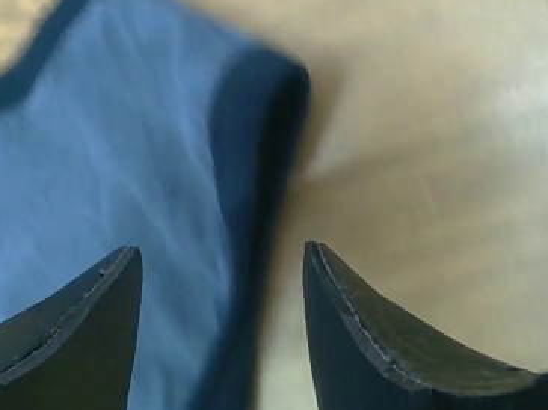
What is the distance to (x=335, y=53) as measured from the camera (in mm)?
186

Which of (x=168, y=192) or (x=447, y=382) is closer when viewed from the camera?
(x=447, y=382)

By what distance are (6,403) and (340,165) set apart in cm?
13.8

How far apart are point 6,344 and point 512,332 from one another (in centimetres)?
14.8

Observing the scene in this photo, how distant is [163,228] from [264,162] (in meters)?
0.05

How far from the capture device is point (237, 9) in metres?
0.19

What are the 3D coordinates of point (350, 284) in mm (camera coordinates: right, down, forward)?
(14, 15, 114)

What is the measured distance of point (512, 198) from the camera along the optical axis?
17.8 cm

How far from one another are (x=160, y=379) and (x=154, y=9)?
13.0 cm

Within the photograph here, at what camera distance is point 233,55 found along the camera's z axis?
0.630 feet

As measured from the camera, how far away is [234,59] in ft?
0.63

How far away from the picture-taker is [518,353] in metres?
0.18

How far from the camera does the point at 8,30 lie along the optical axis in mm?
217

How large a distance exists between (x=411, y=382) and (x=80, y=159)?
0.568 feet

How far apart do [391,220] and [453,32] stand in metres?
0.06

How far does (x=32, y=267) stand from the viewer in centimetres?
22.6

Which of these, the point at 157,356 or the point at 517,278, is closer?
the point at 517,278

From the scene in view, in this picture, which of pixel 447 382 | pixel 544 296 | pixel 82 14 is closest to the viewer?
pixel 447 382

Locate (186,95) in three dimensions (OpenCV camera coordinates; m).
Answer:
(-0.030, -0.037, 0.198)

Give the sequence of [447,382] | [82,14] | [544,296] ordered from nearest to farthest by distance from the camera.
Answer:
1. [447,382]
2. [544,296]
3. [82,14]

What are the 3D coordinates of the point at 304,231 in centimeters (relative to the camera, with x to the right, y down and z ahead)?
(1.0, 0.8, 19.5)

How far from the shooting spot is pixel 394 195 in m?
0.19

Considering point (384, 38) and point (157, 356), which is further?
point (157, 356)
